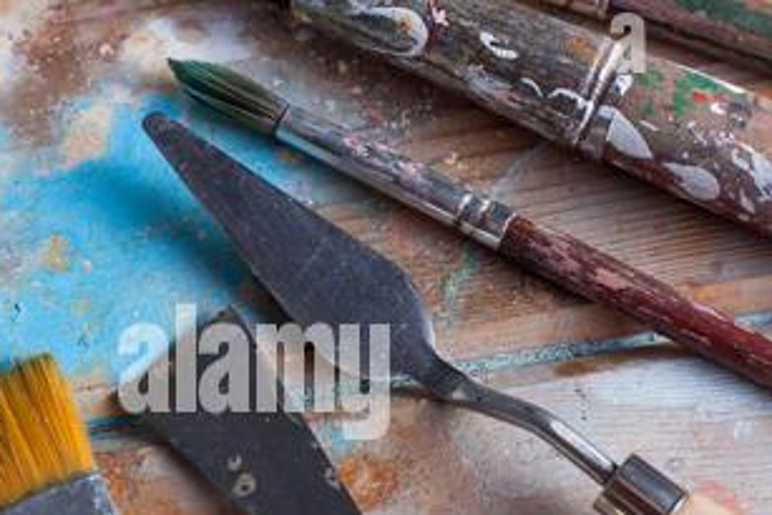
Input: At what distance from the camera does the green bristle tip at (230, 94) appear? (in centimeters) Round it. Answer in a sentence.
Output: Relative to the camera, the green bristle tip at (230, 94) sits at a depth of 42 centimeters.
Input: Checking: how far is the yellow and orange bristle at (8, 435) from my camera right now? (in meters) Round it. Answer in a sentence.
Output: The camera sees the yellow and orange bristle at (8, 435) at a depth of 0.39 meters.
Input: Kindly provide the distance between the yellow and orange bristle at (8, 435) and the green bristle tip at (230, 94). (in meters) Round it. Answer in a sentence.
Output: The Euclidean distance from the yellow and orange bristle at (8, 435) to the green bristle tip at (230, 94) measures 0.09 meters.
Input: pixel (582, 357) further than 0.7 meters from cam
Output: No
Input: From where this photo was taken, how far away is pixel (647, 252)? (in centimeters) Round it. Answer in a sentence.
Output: The z-distance from the camera to pixel (647, 252) is 42 centimeters.
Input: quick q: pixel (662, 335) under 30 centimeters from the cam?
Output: No
